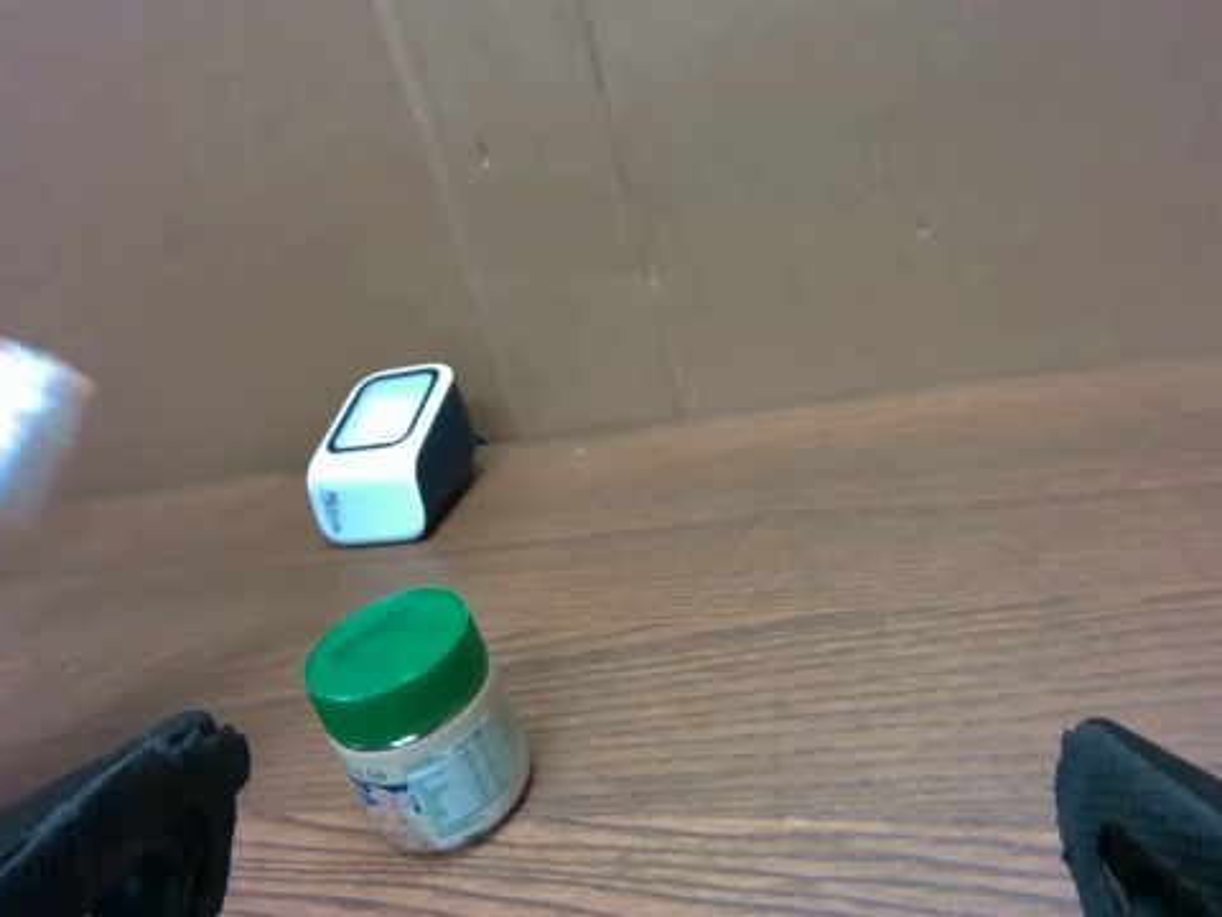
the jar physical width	2.5 inches
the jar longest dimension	3.9 inches
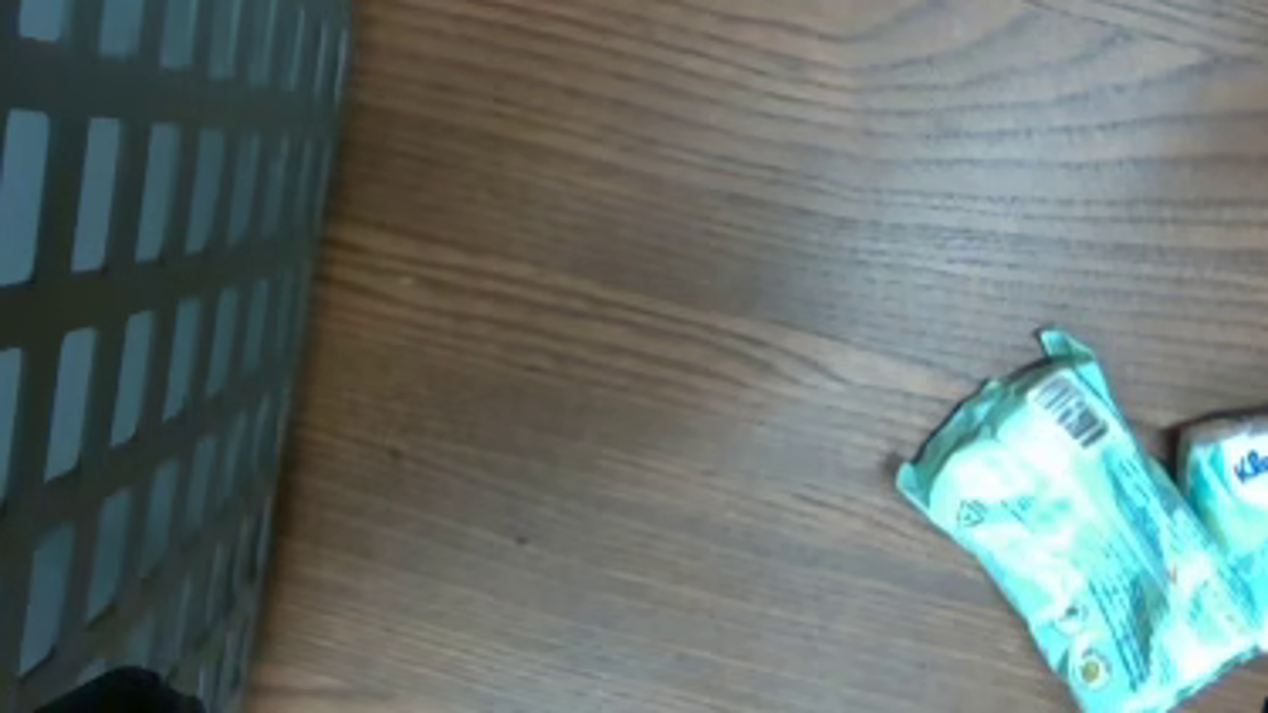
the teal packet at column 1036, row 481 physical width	2.5 inches
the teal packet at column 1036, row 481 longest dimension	4.6 inches
